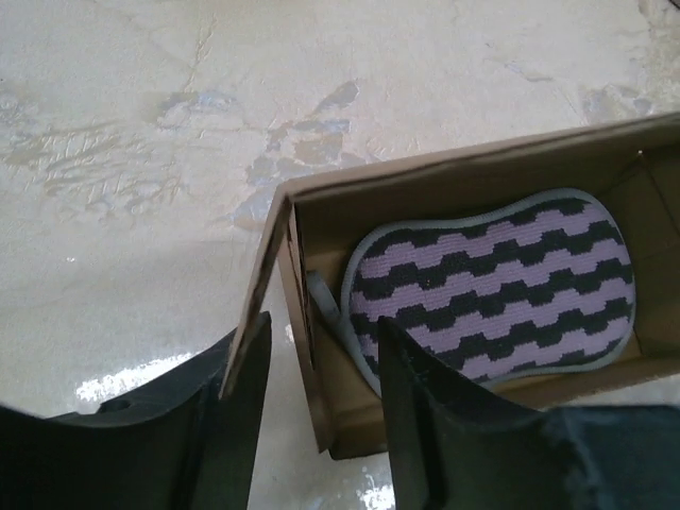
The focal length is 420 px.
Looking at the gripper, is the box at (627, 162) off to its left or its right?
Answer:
Right
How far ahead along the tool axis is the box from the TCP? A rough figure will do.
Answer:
Approx. 9 centimeters
